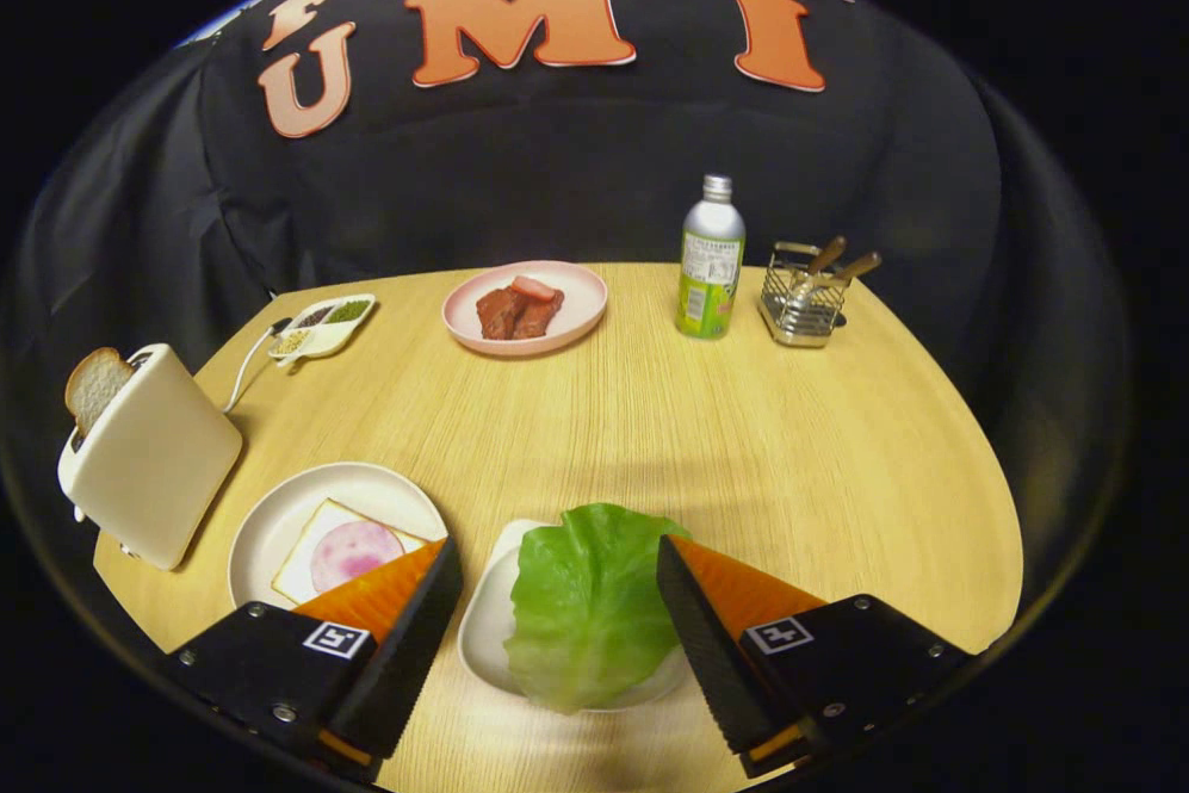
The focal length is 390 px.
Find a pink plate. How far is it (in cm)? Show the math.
Position in the image: (563, 274)
Edge pixels: (445, 322), (607, 295)
Size in pixels = sqrt((607 - 445)^2 + (322 - 295)^2) = 164 px
Real size ≈ 20.8 cm
Depth = focal length * real size / size in pixels = 390 * 20.8 / 164 = 49.5 cm
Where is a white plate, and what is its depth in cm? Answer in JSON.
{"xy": [372, 489], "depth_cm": 28.0}
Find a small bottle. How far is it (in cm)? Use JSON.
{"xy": [711, 227], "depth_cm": 31.4}
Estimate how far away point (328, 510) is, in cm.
25.1
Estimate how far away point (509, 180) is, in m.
0.572
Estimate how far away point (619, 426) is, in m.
0.335
